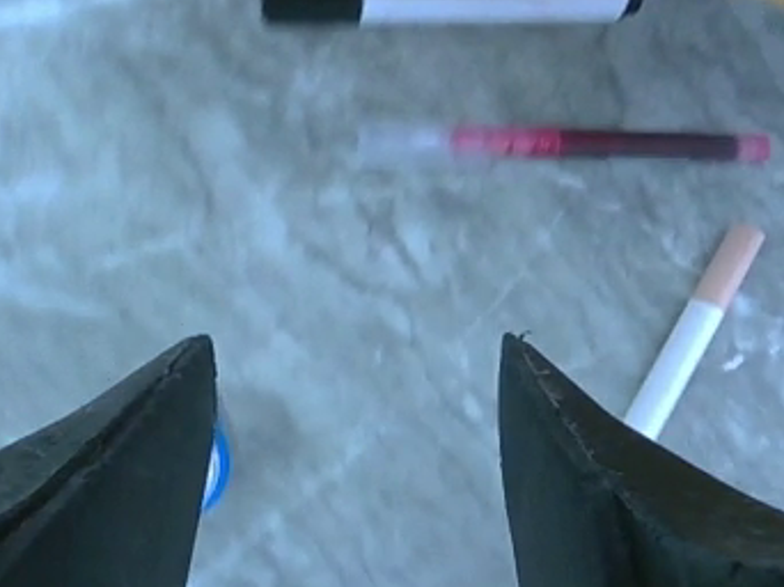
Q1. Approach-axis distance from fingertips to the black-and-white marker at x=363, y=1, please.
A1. 5.9 in or so.

